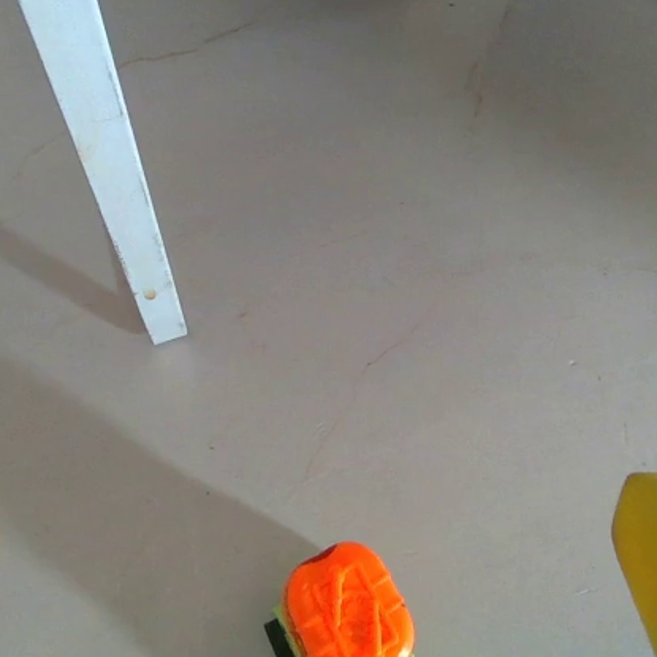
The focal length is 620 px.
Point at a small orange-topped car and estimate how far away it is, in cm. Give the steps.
Pixel: (342, 608)
Edges: (284, 599), (402, 599)
Span in the image = 402 - 284 = 118 px
Real span ≈ 2.7 cm
Depth = focal length × real span / span in the image = 620 × 2.7 / 118 = 14.2 cm
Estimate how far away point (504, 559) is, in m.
0.178
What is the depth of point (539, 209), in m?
0.241
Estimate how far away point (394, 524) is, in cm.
18.2
